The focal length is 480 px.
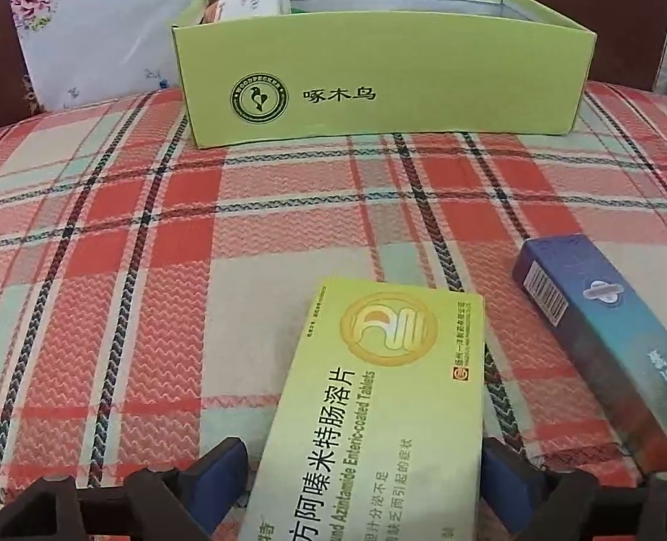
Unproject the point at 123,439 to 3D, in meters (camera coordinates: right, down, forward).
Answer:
(-0.080, 0.062, 0.161)

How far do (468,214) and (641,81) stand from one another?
1.344 feet

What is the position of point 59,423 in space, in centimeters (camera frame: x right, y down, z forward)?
(-11.2, 5.8, 16.5)

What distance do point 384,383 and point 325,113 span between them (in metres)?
0.212

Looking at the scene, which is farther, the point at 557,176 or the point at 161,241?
the point at 557,176

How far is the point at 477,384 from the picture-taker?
144mm

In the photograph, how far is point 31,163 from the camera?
323mm

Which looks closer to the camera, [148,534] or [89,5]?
[148,534]

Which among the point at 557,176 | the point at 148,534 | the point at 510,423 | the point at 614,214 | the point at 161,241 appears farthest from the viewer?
the point at 557,176

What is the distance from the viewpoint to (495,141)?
1.051ft

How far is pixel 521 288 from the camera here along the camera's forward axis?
215mm

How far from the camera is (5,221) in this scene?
268 mm

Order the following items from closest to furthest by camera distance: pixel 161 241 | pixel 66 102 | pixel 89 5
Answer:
pixel 161 241 → pixel 89 5 → pixel 66 102

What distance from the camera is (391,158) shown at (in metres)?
0.296

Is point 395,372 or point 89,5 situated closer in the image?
point 395,372

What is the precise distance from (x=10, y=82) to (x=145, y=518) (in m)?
0.499

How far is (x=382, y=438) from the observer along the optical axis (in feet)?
0.436

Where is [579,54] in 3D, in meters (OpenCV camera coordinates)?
(0.168, -0.157, 0.281)

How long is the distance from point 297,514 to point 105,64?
450 mm

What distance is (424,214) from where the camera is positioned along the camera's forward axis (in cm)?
25.4

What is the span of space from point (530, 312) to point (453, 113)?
0.555ft

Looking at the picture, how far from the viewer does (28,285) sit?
0.223 metres

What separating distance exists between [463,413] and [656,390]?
0.267 ft
